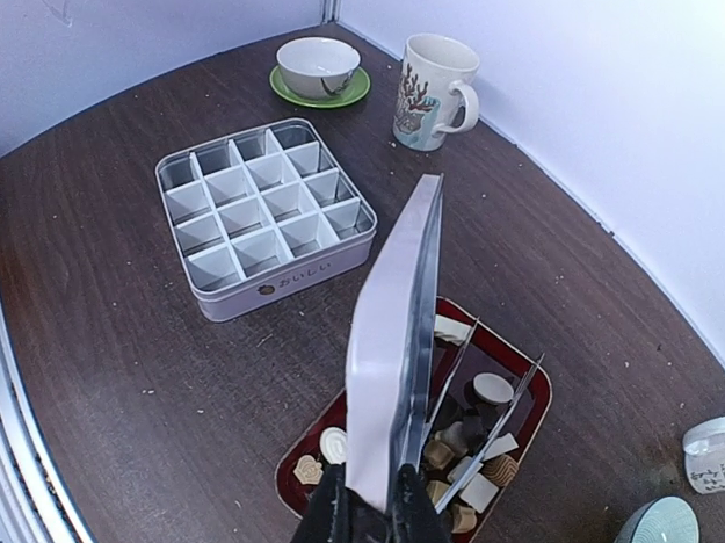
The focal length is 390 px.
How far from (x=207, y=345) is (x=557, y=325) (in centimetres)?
36.8

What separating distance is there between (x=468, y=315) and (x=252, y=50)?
57.3 cm

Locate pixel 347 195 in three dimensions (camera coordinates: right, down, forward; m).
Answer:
(-0.016, -0.079, 0.406)

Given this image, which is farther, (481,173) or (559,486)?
(481,173)

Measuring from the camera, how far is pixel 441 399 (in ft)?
1.06

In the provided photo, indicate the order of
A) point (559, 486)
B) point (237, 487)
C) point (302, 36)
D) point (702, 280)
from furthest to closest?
point (302, 36), point (702, 280), point (559, 486), point (237, 487)

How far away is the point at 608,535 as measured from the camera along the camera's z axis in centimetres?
28.5

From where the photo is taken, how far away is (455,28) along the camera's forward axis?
0.55 metres

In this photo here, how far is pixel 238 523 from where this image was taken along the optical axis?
26.5cm

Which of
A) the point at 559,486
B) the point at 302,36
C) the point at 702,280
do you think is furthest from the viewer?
the point at 302,36

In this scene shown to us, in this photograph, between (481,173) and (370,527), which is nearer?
(370,527)

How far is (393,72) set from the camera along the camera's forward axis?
61.6 centimetres

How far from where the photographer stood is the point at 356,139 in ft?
1.66

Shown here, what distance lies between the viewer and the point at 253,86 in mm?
542

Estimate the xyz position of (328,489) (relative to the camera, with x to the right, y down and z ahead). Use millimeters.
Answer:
(-7, 48, 77)

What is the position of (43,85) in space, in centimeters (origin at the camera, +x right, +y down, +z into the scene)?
(-49.4, -28.7, 42.0)

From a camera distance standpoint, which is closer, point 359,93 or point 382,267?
point 382,267

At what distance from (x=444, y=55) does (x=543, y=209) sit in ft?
0.81

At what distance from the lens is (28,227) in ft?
1.20

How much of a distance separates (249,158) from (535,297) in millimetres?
368

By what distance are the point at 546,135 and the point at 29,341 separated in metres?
0.72

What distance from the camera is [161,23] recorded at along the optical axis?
1.647ft

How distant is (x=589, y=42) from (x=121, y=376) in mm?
662
